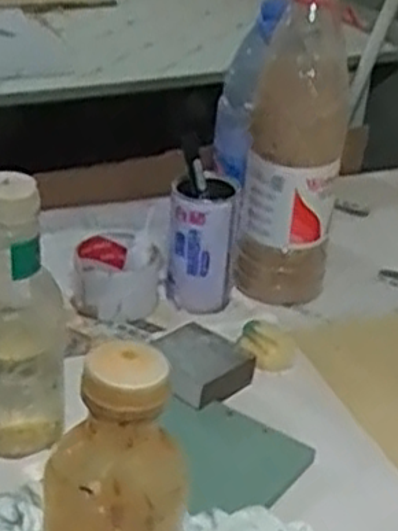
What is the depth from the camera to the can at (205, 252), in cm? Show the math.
Edge pixels: (207, 173), (197, 314)
Physical size across the line of sight ≈ 13.4 cm
Size in pixels = √((207 - 197)² + (314 - 173)²) = 141 px
Focal length ≈ 890 px
Distance = focal length · physical size / size in pixels = 890 · 13.4 / 141 = 84.6 cm
